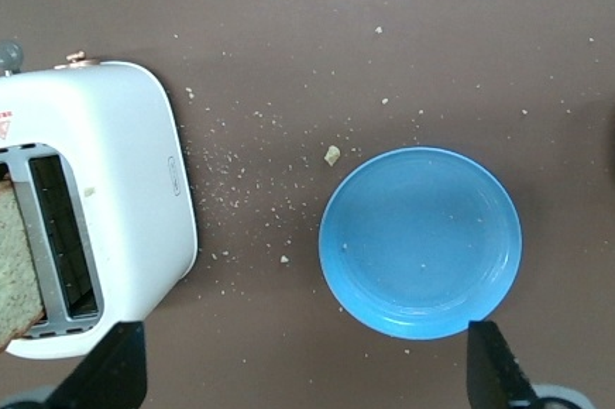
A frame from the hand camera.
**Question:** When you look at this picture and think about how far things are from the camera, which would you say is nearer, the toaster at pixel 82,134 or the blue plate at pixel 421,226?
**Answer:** the toaster

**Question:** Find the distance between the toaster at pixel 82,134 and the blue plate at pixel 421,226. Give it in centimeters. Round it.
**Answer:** 32 cm

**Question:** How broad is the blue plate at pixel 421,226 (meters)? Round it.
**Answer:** 0.20 m

